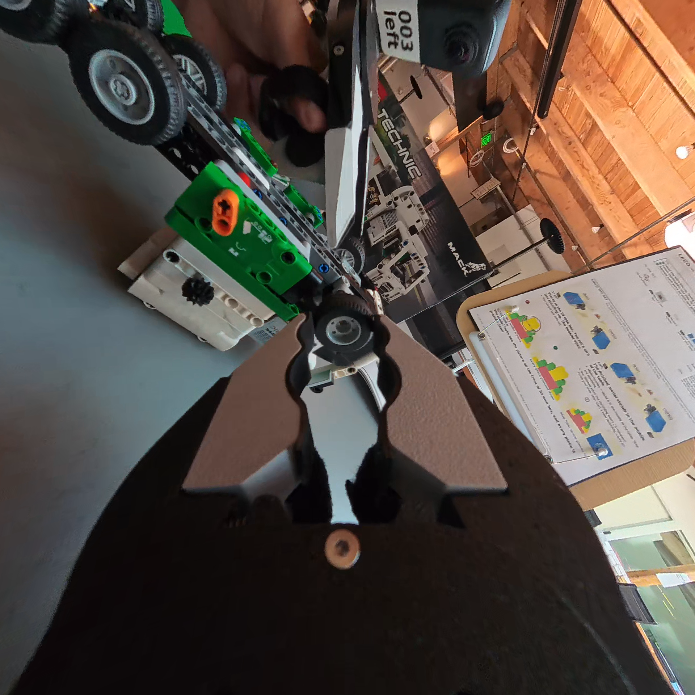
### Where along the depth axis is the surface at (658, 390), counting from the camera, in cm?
43.9

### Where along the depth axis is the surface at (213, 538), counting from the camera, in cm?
5.1

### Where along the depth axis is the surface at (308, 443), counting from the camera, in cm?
8.0

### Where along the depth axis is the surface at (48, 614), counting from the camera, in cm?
8.6

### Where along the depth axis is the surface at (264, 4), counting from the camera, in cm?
16.9

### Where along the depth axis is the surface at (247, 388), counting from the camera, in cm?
8.9

